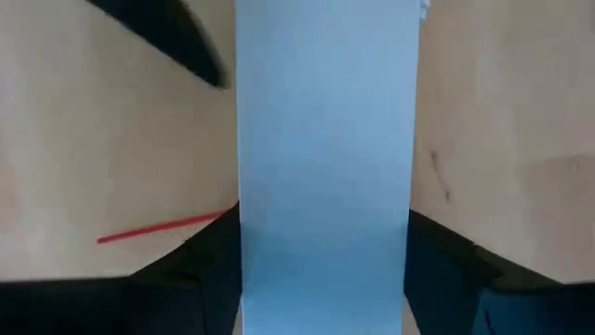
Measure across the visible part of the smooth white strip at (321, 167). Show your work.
True size ~ 4.6 cm
Edge pixels: (239, 167), (411, 167)
Size in the image = 411 - 239 = 172 px
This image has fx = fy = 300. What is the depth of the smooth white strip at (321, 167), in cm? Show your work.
Depth = focal length * true size / size in the image = 300 * 4.6 / 172 = 8.0 cm
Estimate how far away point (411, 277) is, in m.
0.087
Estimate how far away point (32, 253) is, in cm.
12.3
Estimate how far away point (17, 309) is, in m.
0.036
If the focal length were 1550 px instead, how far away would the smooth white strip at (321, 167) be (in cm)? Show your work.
Depth = focal length * true size / size in the image = 1550 * 4.6 / 172 = 41.5 cm
